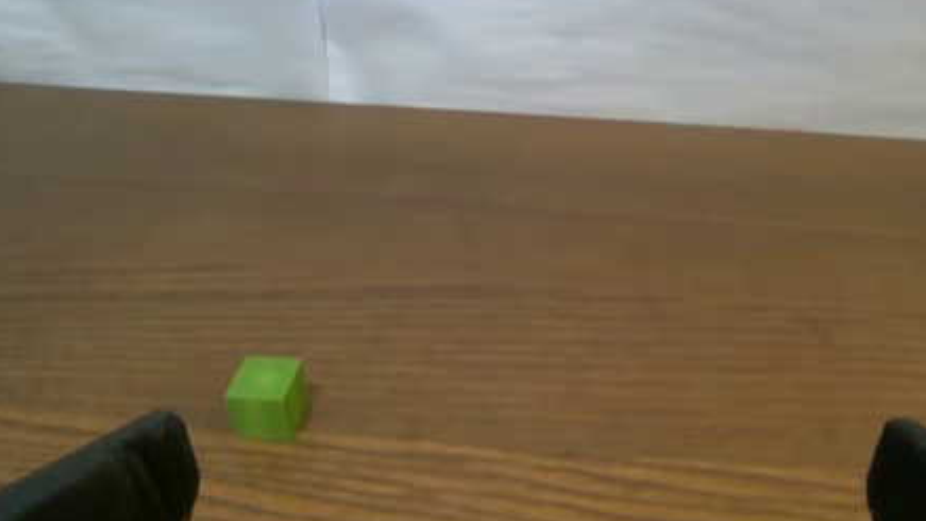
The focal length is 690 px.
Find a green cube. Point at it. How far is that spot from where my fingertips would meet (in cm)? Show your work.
Where the fingertips would meet: at (530, 453), depth ≈ 9.9 cm
Green cube: at (271, 389), depth ≈ 30.6 cm
Ahead = object depth − fingertip depth = 30.6 − 9.9 = 20.7 cm
Right of the fingertips ≈ -11.5 cm
Down from the fingertips ≈ 3.5 cm
Total distance = √(ahead² + right² + down²) = √(20.7² + (-11.5)² + 3.5²) = 23.9 cm
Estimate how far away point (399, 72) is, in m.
0.640
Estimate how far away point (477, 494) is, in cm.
29.4
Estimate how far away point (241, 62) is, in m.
0.644
